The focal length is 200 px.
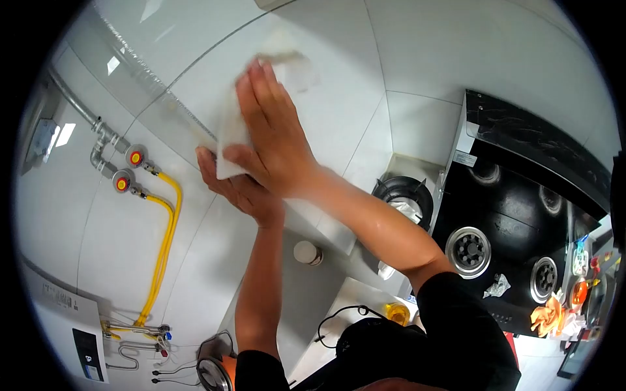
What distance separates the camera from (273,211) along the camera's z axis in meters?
0.303

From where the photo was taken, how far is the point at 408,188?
782 millimetres

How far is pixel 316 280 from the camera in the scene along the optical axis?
3.028ft

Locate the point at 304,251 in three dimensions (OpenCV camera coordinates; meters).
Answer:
(-0.068, 0.191, 0.754)

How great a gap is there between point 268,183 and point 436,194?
786mm

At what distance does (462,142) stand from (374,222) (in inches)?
17.56

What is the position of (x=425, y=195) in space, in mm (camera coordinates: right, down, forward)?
(391, -26, 685)

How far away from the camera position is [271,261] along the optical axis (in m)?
0.337

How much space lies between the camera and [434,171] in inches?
32.81

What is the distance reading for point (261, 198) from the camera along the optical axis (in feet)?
0.919

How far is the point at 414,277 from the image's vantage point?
31.8 cm

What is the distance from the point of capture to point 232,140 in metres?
0.201

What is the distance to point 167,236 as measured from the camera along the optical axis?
1.609ft

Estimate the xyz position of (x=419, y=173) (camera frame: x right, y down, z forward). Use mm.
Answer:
(458, -137, 858)
